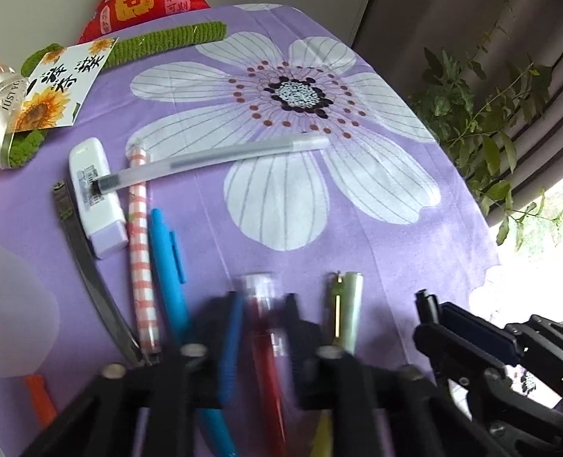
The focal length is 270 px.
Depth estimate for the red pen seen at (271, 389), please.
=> The distance between the camera and the red pen seen at (271, 389) comes out to 10.6 cm.
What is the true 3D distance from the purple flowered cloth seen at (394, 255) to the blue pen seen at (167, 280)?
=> Going straight from the purple flowered cloth seen at (394, 255) to the blue pen seen at (167, 280) covers 12.8 cm.
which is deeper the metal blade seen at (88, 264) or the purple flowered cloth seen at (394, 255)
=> Out of the metal blade seen at (88, 264) and the purple flowered cloth seen at (394, 255), the one further from the camera is the purple flowered cloth.
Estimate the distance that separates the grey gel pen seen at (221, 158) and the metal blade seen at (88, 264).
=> The 3D distance between the grey gel pen seen at (221, 158) and the metal blade seen at (88, 264) comes to 9.5 cm.
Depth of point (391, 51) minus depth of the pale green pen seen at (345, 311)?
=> The offset in depth of point (391, 51) relative to the pale green pen seen at (345, 311) is 45.2 cm.
